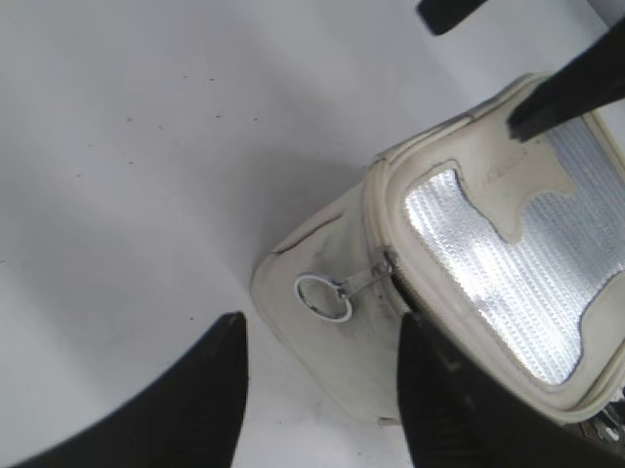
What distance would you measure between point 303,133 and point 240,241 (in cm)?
10.7

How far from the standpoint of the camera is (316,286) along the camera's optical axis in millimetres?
225

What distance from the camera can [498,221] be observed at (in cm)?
22.5

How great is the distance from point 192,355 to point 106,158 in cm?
23.1

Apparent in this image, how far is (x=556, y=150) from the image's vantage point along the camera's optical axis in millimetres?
262

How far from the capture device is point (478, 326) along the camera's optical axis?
0.19 m

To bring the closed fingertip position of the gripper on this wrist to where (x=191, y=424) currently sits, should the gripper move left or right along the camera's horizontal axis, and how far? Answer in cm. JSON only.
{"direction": "left", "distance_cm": 2.1}

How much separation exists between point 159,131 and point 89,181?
0.06 meters

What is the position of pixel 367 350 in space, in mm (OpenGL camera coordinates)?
(26, -63, -230)

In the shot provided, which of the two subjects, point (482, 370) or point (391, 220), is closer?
point (482, 370)

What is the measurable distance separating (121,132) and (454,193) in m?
0.21

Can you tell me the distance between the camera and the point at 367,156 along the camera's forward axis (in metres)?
0.39

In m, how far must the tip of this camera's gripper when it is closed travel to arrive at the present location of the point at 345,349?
0.13

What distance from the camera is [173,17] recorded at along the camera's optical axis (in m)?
0.35

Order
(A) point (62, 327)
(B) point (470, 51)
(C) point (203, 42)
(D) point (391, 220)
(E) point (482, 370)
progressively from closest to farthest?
(E) point (482, 370) → (D) point (391, 220) → (A) point (62, 327) → (C) point (203, 42) → (B) point (470, 51)

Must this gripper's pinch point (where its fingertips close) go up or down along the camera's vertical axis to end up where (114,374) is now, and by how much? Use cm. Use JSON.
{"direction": "down", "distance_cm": 5.0}

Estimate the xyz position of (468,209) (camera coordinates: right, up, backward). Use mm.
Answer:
(71, 4, -220)

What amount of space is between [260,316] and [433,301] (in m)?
0.14

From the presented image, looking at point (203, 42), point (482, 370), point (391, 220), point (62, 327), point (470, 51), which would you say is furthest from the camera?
point (470, 51)

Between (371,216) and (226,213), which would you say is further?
(226,213)

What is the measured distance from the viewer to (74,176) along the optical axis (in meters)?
0.28

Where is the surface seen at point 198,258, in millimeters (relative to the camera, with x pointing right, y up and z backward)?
(-70, -25, -294)

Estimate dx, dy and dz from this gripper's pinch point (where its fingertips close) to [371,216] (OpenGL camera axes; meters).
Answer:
(0.021, 0.032, -0.066)

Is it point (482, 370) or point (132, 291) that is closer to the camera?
point (482, 370)

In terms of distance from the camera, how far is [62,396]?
23.8cm

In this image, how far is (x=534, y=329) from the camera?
210 millimetres

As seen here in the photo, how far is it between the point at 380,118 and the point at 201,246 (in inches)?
7.92
